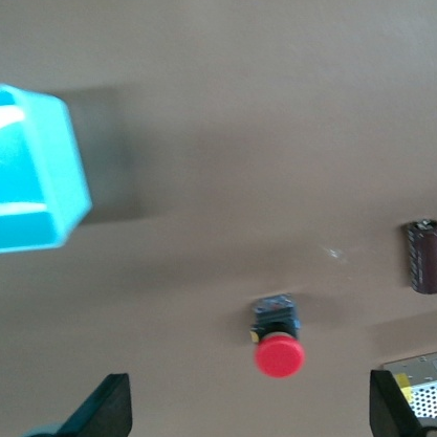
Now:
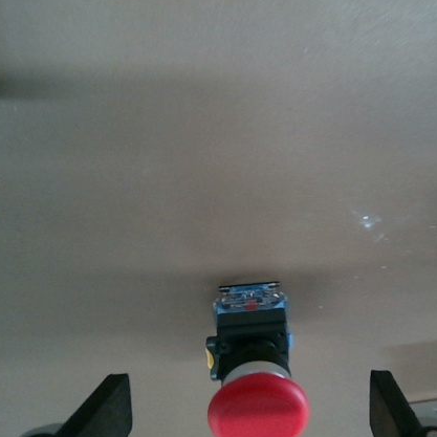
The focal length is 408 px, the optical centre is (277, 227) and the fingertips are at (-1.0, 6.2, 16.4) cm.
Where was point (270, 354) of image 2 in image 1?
[284, 329]
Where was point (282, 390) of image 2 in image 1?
[290, 344]
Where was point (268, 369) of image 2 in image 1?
[282, 334]
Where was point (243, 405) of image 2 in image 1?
[271, 352]
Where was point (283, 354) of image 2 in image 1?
[292, 329]
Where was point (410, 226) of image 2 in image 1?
[360, 253]
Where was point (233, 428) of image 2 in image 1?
[267, 365]
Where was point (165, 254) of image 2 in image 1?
[225, 284]
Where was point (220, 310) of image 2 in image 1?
[258, 311]
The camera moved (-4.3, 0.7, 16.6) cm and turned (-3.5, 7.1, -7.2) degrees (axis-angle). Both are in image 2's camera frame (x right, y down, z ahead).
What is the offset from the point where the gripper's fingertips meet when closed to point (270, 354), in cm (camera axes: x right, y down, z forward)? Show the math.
Same point in image 1: (284, 329)
Lens distortion: small
With the camera's turn undone = (284, 329) rotated by (3.5, -7.1, 7.2) degrees = (222, 300)
Disparity in y = 300 - 354 = -54 px
Pixels from centre = 300 - 227 = 73 px
Depth = (focal length × move down - pixels from centre × move ahead) / disparity = (408 × 0.7 - 73 × 16.6) / (-54) = (285.6 - 1211.8) / (-54) = -926.2 / (-54) = 17.2 cm
Right of the camera = (x - centre x) × depth / focal length = (270 - 277) × 17.2 / 408 = -0.3 cm
Down from the camera = (y - centre y) × depth / focal length = (354 - 227) × 17.2 / 408 = 5.4 cm
From the fingertips = (right, down, depth) - fingertips = (-0.3, 5.4, 17.2) - (-1.0, 6.2, 16.4) = (0.7, -0.8, 0.8) cm
Is that point where the fingertips would close? maybe
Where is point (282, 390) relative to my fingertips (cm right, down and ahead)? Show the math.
Same point in image 1: (290, 344)
Lens distortion: small
With the camera's turn undone = (290, 344) rotated by (3.5, -7.1, 7.2) degrees = (227, 316)
Disparity in y = 316 - 390 = -74 px
Pixels from centre = 316 - 227 = 89 px
Depth = (focal length × move down - pixels from centre × move ahead) / disparity = (408 × 0.7 - 89 × 16.6) / (-74) = (285.6 - 1477.4) / (-74) = -1191.8 / (-74) = 16.1 cm
Right of the camera = (x - centre x) × depth / focal length = (282 - 277) × 16.1 / 408 = 0.2 cm
Down from the camera = (y - centre y) × depth / focal length = (390 - 227) × 16.1 / 408 = 6.4 cm
From the fingertips = (right, down, depth) - fingertips = (0.2, 6.4, 16.1) - (-1.0, 6.2, 16.4) = (1.2, 0.2, -0.3) cm
Is that point where the fingertips would close? yes
